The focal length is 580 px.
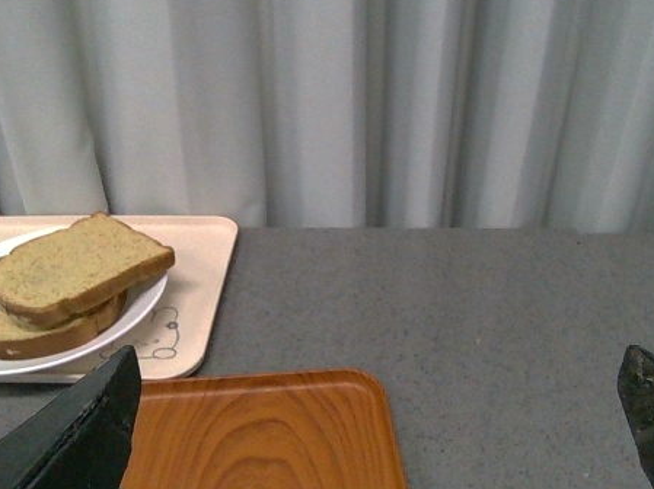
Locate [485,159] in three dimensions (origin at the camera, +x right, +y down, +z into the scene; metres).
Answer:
(0.188, -0.101, 0.686)

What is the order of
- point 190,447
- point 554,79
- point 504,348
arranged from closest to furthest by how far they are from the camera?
point 190,447
point 504,348
point 554,79

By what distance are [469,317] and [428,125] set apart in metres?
0.226

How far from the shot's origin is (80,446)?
0.079 metres

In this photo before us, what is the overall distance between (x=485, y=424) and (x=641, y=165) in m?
0.403

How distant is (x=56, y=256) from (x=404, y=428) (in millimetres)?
333

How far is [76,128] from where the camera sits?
25.00 inches

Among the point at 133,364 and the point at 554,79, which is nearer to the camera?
the point at 133,364

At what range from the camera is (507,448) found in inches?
16.76

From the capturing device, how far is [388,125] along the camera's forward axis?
0.673m

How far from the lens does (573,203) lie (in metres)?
0.721

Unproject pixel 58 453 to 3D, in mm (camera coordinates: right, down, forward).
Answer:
(-34, 27, 74)

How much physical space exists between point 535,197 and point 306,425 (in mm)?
425

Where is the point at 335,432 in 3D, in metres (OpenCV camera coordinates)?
(0.007, 0.140, 0.434)

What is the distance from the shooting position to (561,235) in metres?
0.691

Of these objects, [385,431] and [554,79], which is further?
[554,79]

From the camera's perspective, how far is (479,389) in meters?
0.476

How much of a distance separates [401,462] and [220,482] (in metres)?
0.126

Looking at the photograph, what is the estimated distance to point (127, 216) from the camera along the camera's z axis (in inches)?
27.54

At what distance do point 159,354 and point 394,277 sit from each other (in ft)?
0.822

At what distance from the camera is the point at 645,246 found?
668 mm

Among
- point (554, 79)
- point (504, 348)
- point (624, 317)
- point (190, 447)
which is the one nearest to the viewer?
point (190, 447)

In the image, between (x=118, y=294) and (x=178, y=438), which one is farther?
(x=118, y=294)
